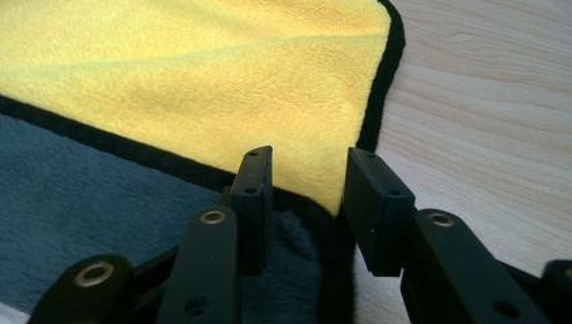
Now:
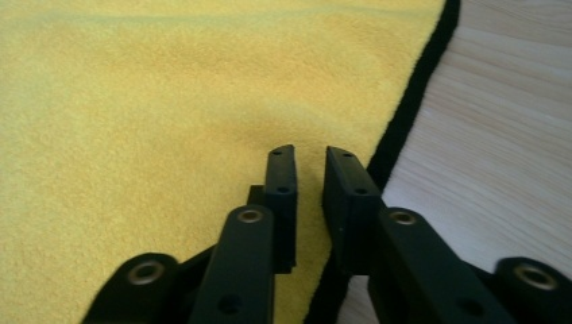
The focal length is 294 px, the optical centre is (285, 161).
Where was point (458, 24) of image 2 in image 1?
[406, 42]
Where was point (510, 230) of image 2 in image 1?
hidden
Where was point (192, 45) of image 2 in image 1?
[154, 88]
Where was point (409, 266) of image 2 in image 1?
on the gripper
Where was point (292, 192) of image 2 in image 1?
on the gripper
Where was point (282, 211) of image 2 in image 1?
on the gripper
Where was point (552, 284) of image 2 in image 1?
on the gripper
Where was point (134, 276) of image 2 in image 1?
on the gripper
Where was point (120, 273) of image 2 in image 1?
on the gripper
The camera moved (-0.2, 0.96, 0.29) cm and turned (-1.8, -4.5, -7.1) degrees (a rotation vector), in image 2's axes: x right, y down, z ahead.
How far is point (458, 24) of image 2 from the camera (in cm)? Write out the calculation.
Match in image 1: (406, 42)
Lens distortion: small
With the camera's turn undone = (406, 42) rotated by (1.8, 4.5, 7.1) degrees = (451, 45)
Disparity in y = 45 − 24 = 21 px
Pixels from centre = 45 − 161 = -116 px
Depth = (focal length × move down − pixels from centre × move ahead) ÷ disparity = (294 × 0.96 − (-116) × 0.29) ÷ 21 = (282.24 − (-33.64)) ÷ 21 = 315.88 ÷ 21 = 15.0 cm
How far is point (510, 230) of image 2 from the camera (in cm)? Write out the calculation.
Match in image 1: hidden, so can't triangulate
Depth ≈ 11.0 cm
